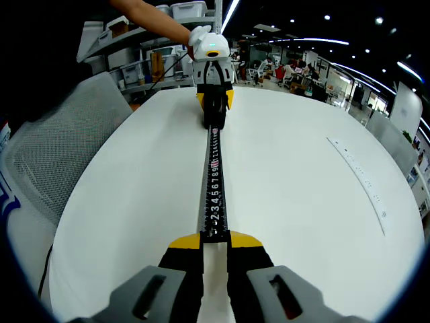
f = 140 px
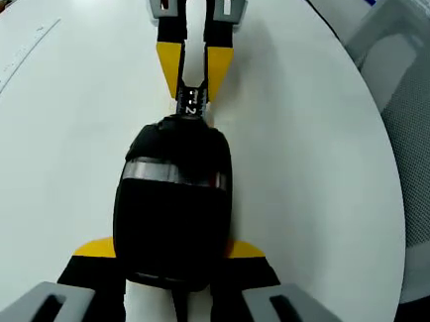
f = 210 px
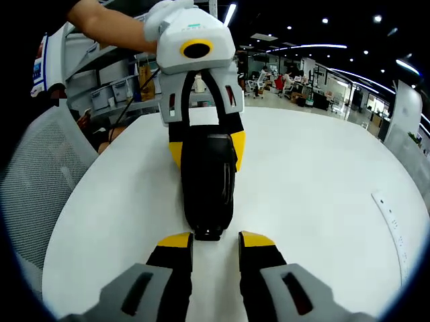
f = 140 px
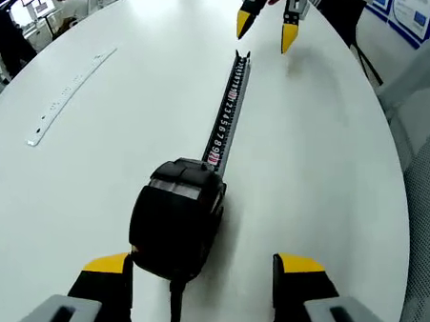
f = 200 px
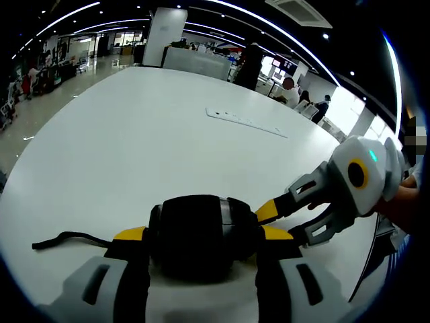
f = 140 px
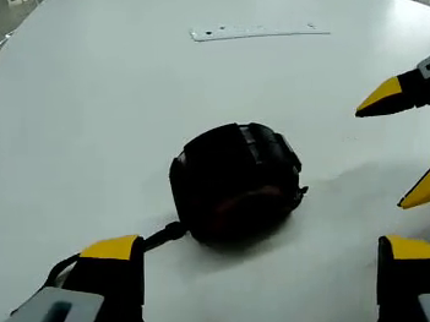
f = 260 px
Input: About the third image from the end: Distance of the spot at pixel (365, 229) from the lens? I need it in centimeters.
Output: 16.6 centimetres.
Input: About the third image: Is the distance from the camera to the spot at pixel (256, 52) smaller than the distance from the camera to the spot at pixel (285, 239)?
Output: No.
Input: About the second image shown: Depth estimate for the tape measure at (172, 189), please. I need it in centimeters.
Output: 7.7 centimetres.
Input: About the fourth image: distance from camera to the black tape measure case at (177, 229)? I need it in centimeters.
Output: 10.4 centimetres.
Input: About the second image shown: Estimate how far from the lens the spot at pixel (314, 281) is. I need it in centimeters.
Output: 13.9 centimetres.
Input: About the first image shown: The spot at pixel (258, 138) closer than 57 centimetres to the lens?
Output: Yes.
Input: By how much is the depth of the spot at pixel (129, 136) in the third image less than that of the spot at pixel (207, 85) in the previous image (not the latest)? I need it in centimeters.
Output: 29.4 centimetres.
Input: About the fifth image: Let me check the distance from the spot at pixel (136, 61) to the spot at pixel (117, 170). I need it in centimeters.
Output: 552.1 centimetres.
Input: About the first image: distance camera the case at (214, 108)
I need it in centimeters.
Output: 26.9 centimetres.
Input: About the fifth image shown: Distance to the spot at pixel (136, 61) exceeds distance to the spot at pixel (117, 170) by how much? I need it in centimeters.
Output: 334.8 centimetres.
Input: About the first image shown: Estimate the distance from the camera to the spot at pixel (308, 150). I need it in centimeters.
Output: 25.2 centimetres.
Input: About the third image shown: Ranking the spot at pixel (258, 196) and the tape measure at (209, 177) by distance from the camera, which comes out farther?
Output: The spot at pixel (258, 196).
